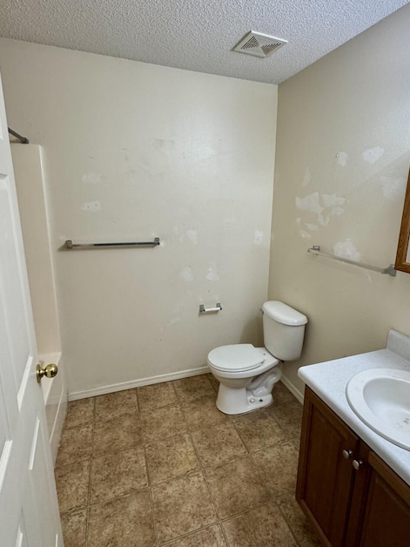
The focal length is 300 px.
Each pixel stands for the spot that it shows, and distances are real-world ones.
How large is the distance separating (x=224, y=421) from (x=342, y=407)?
1.22 m

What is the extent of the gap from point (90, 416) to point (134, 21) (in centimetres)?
239

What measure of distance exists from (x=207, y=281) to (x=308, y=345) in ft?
2.93

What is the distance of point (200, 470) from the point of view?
1740 millimetres

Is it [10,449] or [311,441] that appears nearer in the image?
[10,449]

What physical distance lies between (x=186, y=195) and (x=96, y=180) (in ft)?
1.99

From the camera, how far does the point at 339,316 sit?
1.76 metres

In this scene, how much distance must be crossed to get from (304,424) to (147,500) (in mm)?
905

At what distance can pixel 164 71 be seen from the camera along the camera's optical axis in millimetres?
1953

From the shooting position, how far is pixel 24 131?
184cm

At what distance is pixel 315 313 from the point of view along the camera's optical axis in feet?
6.47

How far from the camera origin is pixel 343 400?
1097 mm

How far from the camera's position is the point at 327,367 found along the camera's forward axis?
130 cm

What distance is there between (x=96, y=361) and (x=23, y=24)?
2.07 meters

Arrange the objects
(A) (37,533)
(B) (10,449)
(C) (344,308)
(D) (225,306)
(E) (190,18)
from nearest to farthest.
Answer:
(B) (10,449)
(A) (37,533)
(E) (190,18)
(C) (344,308)
(D) (225,306)

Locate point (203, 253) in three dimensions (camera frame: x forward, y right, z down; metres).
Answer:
(2.33, 0.00, -0.16)

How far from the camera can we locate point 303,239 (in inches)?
79.9

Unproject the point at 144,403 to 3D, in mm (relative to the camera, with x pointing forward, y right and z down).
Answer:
(2303, -435, 951)

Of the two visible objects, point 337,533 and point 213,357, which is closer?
point 337,533

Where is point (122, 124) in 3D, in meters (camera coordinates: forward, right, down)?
(1.96, -0.53, -0.97)

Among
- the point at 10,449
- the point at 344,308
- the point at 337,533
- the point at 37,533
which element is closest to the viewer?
the point at 10,449

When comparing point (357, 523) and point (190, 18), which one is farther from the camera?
point (190, 18)

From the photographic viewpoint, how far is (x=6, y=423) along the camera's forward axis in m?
0.72
